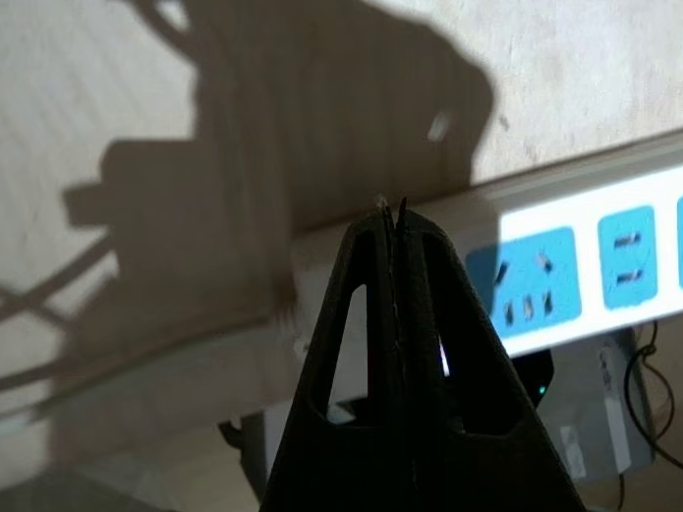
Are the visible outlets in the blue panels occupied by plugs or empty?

The visible outlets are empty.

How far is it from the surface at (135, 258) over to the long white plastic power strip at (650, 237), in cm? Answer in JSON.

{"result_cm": 17.0}

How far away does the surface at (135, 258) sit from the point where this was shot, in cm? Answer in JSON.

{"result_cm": 21.8}

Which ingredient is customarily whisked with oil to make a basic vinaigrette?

Vinegar

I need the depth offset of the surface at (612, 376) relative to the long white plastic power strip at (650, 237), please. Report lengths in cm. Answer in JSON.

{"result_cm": 63.9}

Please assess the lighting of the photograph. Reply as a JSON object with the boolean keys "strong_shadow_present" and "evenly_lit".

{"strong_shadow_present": true, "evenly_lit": false}

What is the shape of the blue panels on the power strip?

Rectangular with rounded corners

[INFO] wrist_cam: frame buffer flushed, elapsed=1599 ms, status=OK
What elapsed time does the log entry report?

1599 ms

